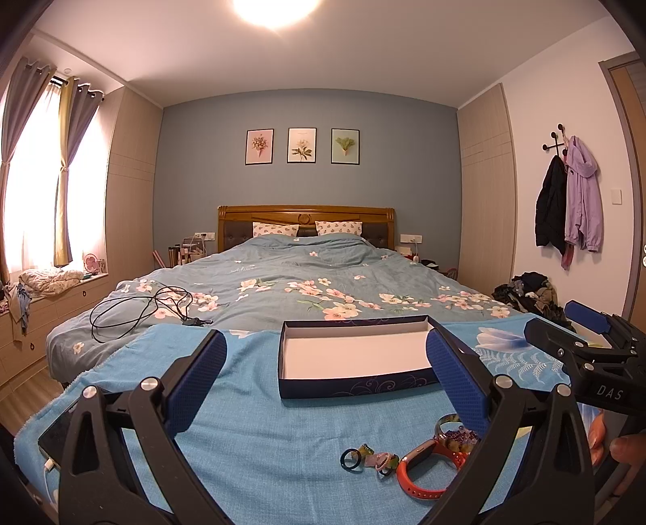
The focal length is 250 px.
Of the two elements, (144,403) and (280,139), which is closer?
(144,403)

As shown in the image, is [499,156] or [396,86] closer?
[499,156]

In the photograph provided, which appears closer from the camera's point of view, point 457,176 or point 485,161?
point 485,161

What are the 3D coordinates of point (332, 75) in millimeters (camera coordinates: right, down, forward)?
(70, -1867, 2011)

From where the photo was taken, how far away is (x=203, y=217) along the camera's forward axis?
2460mm

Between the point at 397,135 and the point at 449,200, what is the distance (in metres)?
0.939

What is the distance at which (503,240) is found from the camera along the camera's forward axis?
1851 millimetres

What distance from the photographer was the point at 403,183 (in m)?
2.488

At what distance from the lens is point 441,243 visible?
2608mm

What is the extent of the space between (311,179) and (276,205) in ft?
1.448

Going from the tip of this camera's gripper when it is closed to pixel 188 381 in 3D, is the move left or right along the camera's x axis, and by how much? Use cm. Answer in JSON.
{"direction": "left", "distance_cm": 4.9}

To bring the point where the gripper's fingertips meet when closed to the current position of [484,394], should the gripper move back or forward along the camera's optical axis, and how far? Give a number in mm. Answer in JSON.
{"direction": "back", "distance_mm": 72}

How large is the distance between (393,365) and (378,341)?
0.268ft

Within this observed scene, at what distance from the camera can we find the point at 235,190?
2.436 meters

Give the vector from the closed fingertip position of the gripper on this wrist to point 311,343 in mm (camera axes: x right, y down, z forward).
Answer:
(-25, 116, 304)

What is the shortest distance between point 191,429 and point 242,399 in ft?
0.274

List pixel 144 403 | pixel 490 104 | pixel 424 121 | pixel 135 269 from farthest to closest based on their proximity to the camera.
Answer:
pixel 424 121 → pixel 135 269 → pixel 490 104 → pixel 144 403

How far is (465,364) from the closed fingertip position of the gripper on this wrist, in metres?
0.076

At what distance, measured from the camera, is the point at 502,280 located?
6.077 ft

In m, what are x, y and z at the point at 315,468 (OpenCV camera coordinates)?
(-0.010, 0.193, 0.171)

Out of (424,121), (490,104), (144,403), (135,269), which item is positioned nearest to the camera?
(144,403)

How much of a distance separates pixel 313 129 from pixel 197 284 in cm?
202.7

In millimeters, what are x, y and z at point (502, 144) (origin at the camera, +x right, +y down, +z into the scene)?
(1647, -1080, 1705)

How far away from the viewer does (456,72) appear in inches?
62.54

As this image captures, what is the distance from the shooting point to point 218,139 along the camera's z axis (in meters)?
2.335

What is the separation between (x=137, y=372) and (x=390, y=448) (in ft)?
1.164

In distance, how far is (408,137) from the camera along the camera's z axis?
240.8 cm
